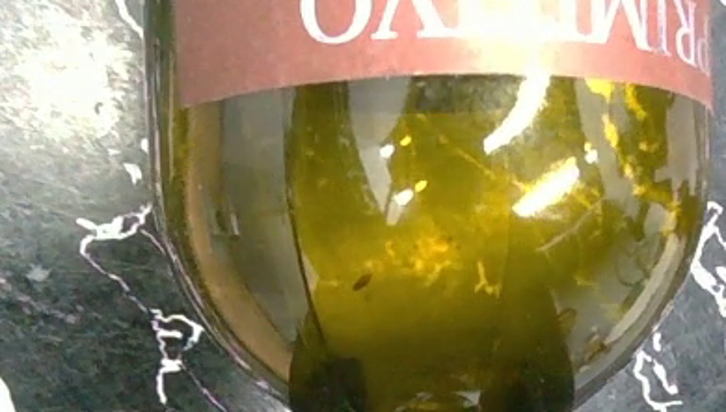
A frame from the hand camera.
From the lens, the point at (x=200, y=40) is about 9.0 centimeters away.
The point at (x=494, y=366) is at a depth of 8.8 centimeters.
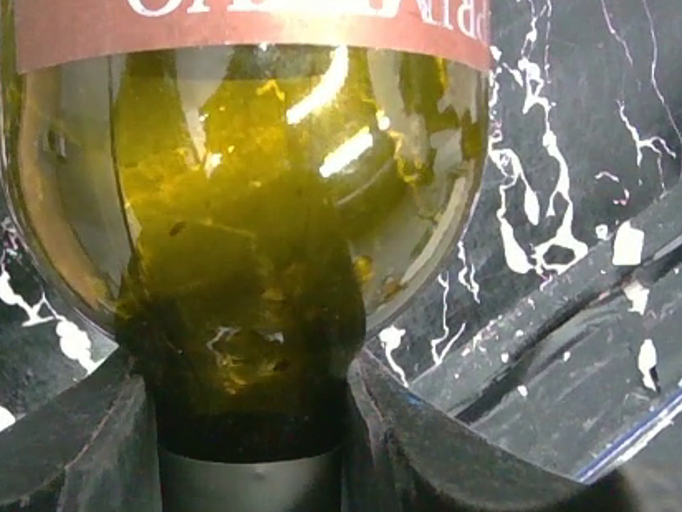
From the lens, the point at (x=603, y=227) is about 32.1 centimeters away.
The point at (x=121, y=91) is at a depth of 7.8 centimeters.
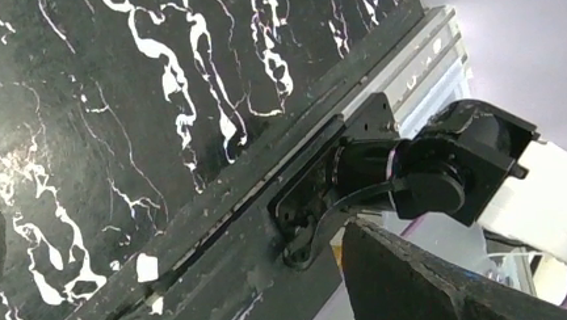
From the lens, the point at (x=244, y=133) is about 44.0 centimeters away.
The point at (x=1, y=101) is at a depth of 28.9 centimeters.
